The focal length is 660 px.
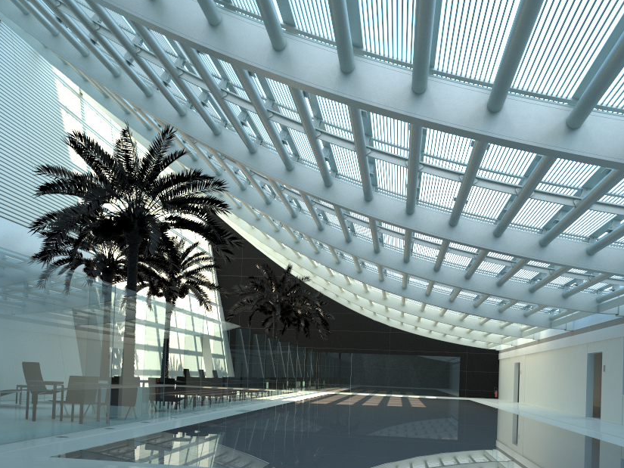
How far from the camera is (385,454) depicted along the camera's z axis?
31.6ft

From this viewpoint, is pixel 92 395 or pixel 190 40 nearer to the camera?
pixel 190 40

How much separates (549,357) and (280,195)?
1670 centimetres

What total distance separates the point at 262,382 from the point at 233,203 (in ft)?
25.1

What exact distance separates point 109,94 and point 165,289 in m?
8.95

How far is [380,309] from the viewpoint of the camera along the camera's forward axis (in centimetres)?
3851

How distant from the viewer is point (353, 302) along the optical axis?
38812 mm

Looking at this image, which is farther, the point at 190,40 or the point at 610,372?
the point at 610,372

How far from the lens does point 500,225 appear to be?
44.5ft

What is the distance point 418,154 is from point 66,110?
21.2m

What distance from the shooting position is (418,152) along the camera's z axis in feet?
35.8

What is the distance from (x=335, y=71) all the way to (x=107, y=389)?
690 centimetres

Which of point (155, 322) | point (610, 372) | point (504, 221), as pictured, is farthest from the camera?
point (610, 372)

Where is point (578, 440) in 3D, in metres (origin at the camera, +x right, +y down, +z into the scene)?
(5.63, 4.32, 13.53)

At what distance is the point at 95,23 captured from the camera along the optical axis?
13.3 m

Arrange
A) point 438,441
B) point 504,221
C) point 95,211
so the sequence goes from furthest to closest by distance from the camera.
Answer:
point 95,211 → point 504,221 → point 438,441

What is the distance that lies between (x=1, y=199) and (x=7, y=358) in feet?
45.9

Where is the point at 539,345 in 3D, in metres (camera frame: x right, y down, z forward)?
(10.76, 5.27, 31.02)

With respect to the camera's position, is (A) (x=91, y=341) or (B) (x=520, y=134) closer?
(B) (x=520, y=134)

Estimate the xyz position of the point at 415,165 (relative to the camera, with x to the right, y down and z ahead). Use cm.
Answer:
(173, -111, 1147)

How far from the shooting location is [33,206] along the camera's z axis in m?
23.3

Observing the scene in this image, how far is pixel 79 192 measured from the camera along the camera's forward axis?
16.4 metres

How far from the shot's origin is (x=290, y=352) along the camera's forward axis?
31838 millimetres
